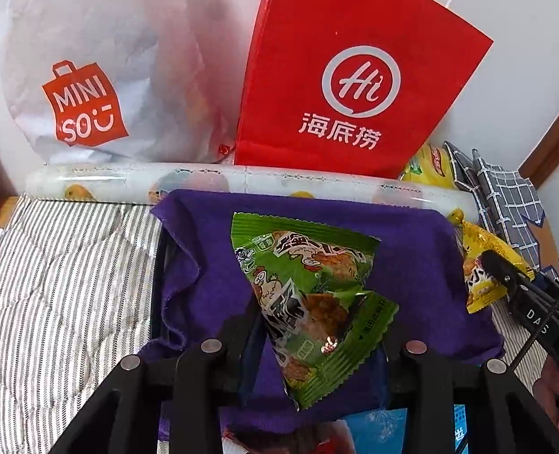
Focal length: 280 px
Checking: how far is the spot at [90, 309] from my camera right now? 7.7 inches
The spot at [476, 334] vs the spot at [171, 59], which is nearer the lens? the spot at [171, 59]
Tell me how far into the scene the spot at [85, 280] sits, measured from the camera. 8.3 inches
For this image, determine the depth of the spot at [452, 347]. 9.2 inches
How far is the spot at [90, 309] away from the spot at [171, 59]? 9.1 inches
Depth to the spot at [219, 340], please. 3.2 inches
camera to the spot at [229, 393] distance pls 2.5 inches
